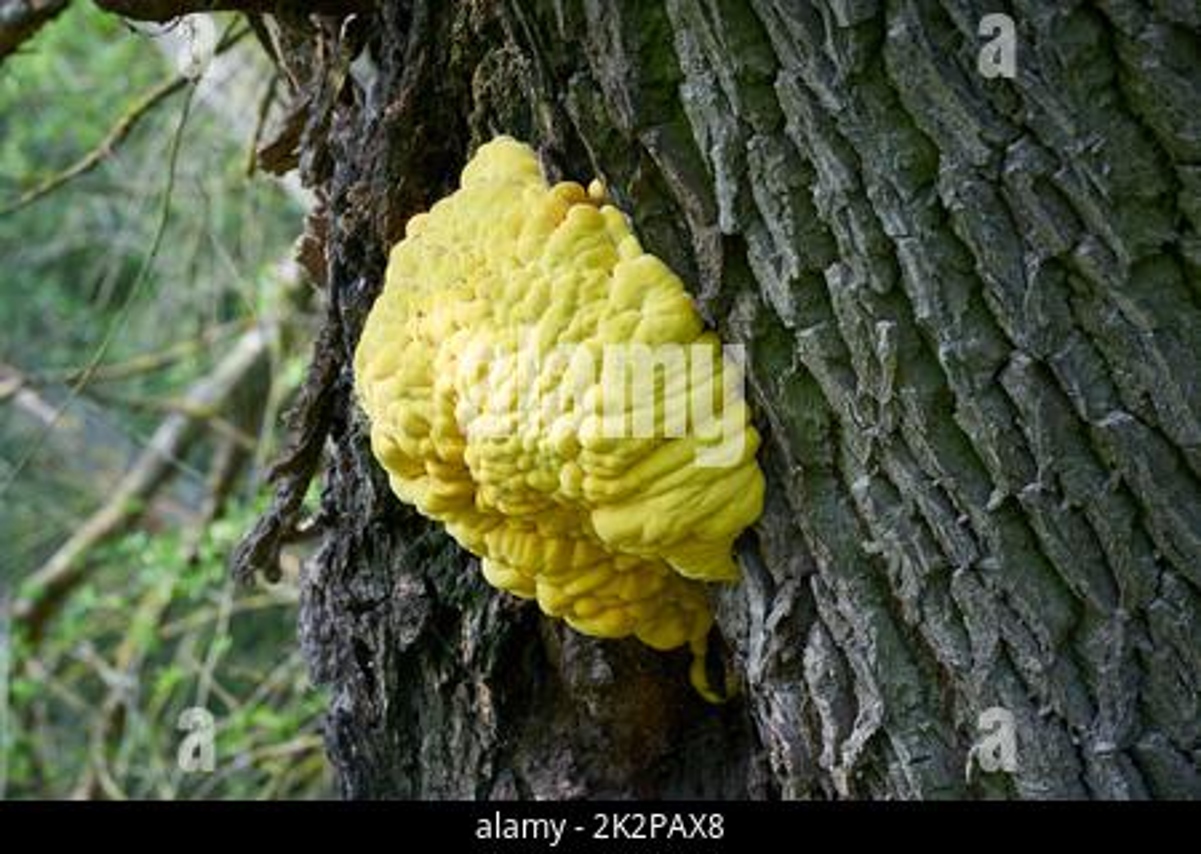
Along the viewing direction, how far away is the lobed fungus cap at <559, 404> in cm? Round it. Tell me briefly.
Somewhere near 116 cm.

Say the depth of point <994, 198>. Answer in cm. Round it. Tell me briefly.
It's about 106 cm away.

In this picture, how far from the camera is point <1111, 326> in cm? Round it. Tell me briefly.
About 106 cm.

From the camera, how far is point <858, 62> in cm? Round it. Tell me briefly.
Maybe 106 cm.

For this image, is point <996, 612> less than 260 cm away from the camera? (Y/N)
Y.

